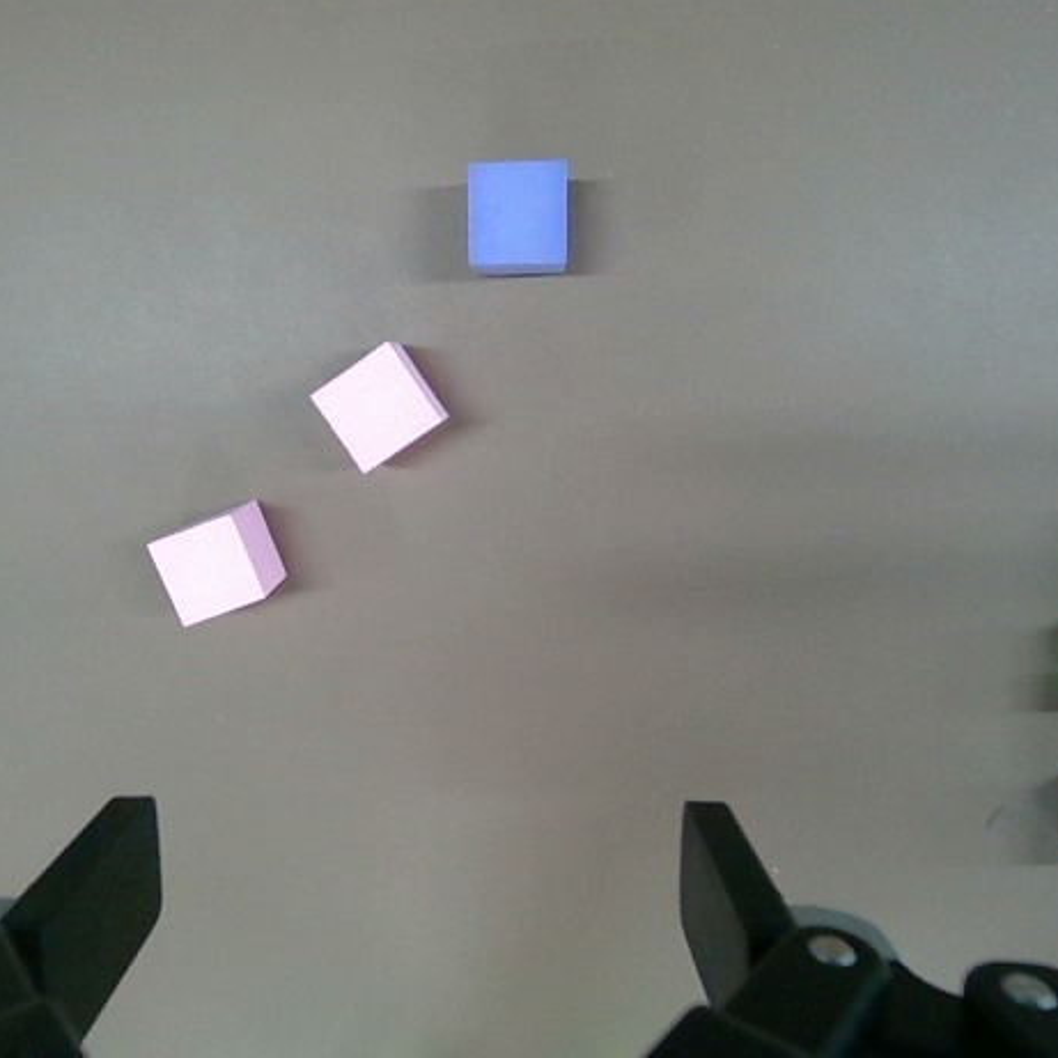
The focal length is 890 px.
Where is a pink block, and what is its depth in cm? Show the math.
Position in the image: (379, 405)
Opposite edges: (338, 434), (421, 377)
Apparent size = √((421 − 338)² + (434 − 377)²) = 101 px
Actual size ≈ 6.3 cm
Distance = focal length × actual size / apparent size = 890 × 6.3 / 101 = 55.5 cm
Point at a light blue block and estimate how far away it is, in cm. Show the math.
Position in the image: (517, 198)
Opposite edges: (517, 161), (517, 274)
Apparent size = 274 − 161 = 113 px
Actual size ≈ 6.5 cm
Distance = focal length × actual size / apparent size = 890 × 6.5 / 113 = 51.2 cm
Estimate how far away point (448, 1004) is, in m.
0.696
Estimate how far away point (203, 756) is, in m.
0.669
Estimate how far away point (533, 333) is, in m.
0.605
